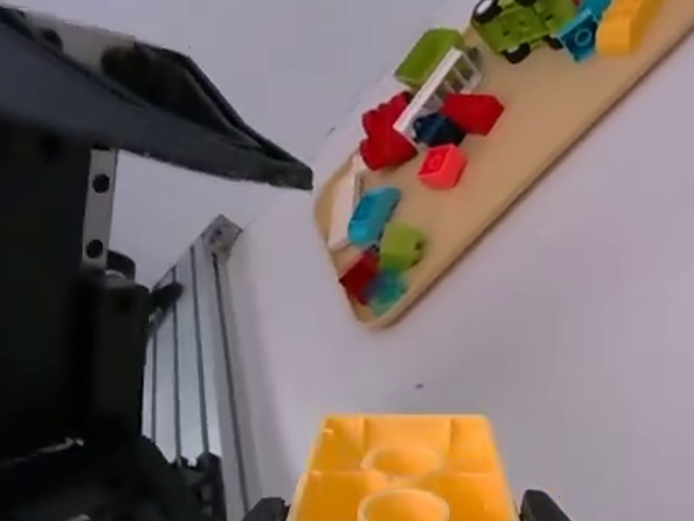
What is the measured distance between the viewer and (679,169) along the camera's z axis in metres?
0.401

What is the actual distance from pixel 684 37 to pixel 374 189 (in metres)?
0.296

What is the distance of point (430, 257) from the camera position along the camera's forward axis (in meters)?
0.540

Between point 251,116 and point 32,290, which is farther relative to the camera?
point 251,116

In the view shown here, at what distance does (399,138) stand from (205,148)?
0.527 m

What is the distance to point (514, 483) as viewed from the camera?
370 mm

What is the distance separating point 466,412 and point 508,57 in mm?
351

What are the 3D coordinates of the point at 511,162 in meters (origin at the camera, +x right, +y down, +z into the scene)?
(0.135, -0.080, 0.527)

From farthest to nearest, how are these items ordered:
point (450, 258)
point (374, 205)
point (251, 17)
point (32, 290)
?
1. point (251, 17)
2. point (374, 205)
3. point (450, 258)
4. point (32, 290)

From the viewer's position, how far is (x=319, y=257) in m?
0.692

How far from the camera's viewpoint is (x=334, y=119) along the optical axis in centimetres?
84.5

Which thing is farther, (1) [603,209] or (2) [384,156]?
(2) [384,156]

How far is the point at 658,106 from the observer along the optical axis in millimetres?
444

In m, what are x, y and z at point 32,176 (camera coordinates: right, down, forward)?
(-0.080, -0.021, 0.174)

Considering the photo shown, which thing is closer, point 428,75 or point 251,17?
point 428,75

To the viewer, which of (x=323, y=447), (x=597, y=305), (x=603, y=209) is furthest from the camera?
(x=603, y=209)

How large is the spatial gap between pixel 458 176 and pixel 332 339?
0.185 metres

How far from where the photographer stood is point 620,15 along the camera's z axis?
494 mm

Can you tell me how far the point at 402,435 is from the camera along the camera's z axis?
113 mm

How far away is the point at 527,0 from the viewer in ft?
1.780

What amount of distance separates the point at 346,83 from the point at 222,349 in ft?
1.201

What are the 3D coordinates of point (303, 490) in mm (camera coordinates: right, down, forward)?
(-6, 33, 93)

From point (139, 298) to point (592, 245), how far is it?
0.317 m
